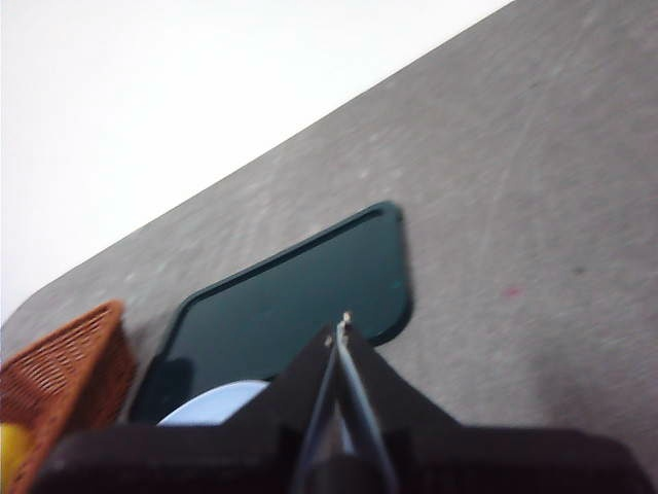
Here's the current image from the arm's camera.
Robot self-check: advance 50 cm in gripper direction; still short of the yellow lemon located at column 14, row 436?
nope
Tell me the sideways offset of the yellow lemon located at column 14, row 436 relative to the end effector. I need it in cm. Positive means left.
+27.6
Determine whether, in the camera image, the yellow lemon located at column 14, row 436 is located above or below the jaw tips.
below
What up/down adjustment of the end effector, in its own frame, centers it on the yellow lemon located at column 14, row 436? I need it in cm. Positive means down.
+22.3
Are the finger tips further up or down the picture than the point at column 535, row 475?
up
